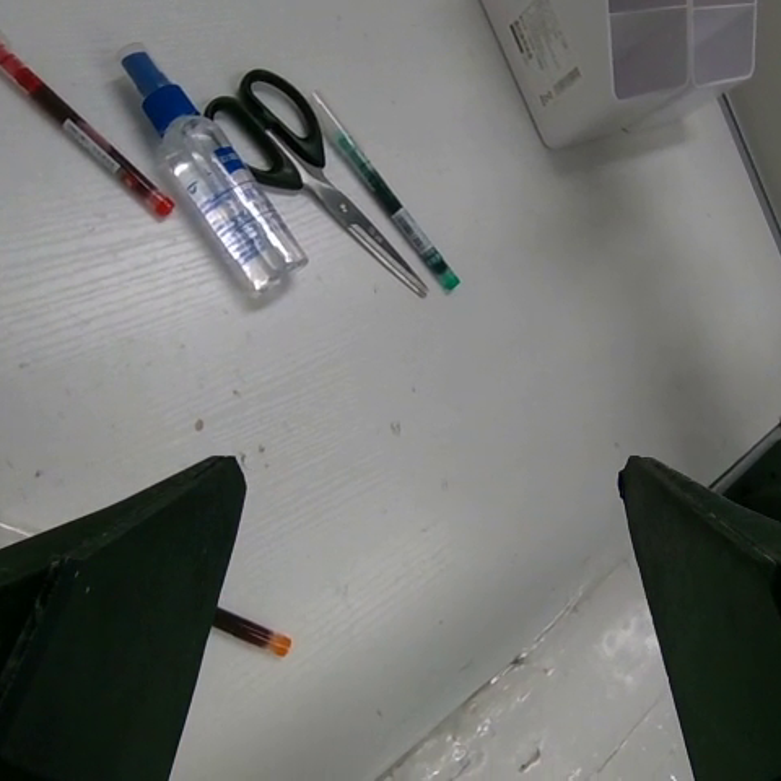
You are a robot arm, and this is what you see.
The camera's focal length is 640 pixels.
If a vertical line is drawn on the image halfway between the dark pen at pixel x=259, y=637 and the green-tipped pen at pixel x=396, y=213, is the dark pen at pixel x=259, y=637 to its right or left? Left
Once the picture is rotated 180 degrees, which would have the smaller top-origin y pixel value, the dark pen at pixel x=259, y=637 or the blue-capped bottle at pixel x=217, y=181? The dark pen
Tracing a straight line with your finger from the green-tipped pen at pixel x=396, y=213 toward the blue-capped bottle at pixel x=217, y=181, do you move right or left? Left
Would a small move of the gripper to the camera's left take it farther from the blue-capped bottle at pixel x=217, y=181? No
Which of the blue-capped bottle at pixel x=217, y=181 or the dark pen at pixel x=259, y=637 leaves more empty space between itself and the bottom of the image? The blue-capped bottle
